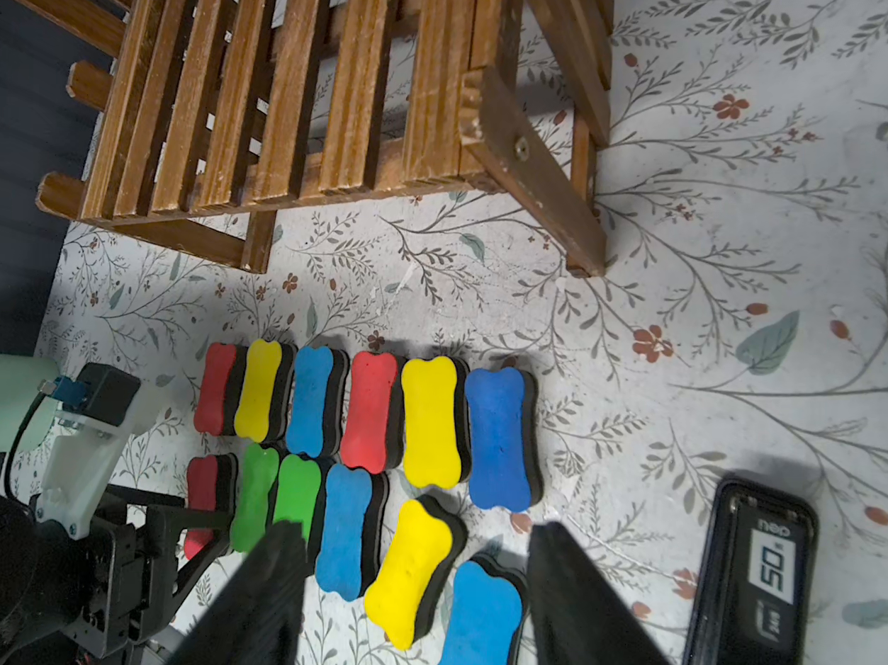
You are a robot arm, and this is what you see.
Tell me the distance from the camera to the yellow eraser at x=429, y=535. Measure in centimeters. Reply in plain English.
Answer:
The depth is 27.6 centimeters.
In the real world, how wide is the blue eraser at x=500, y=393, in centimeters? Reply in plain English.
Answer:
I'd put it at 3.5 centimeters.
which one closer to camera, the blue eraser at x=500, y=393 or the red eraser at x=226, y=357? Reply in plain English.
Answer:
The blue eraser, by the look of it.
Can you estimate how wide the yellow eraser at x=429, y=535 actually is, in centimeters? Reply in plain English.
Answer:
About 3.7 centimeters, judging by the image.
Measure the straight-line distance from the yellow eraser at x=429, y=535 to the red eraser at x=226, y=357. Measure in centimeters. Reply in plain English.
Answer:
Somewhere around 22.6 centimeters.
